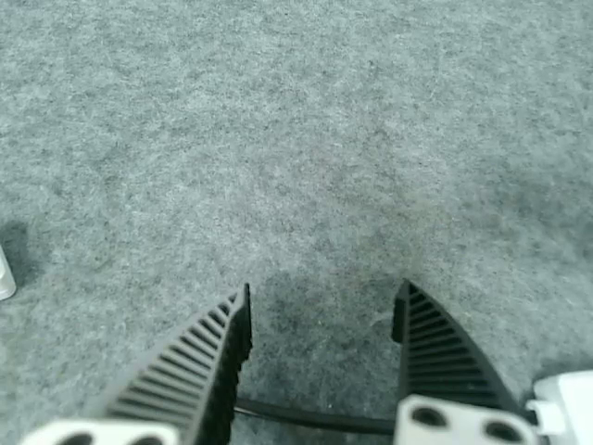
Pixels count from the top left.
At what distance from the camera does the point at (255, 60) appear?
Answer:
It's about 0.241 metres away.
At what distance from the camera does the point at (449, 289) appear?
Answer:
It's about 0.187 metres away.
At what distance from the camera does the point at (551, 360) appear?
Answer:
It's about 0.177 metres away.
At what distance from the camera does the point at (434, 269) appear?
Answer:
It's about 0.191 metres away.
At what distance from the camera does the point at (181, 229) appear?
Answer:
It's about 0.189 metres away.
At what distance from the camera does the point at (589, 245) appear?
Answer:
It's about 0.203 metres away.
